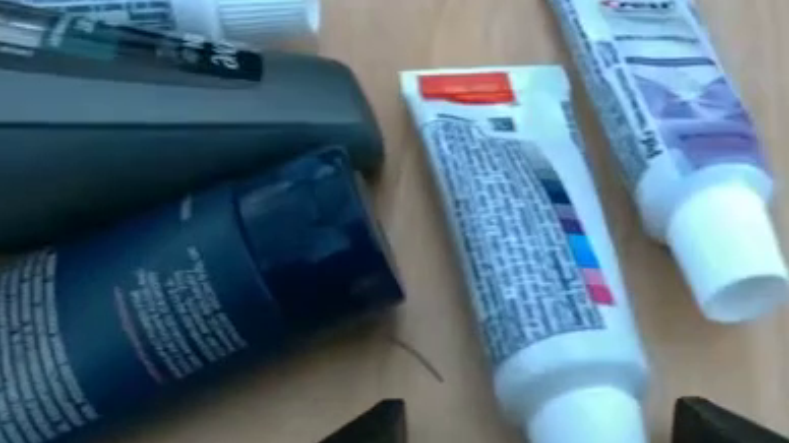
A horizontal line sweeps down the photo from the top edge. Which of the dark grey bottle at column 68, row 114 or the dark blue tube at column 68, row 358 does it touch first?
the dark grey bottle
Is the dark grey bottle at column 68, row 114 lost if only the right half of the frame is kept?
yes
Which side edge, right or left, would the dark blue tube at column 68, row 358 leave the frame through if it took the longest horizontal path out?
right
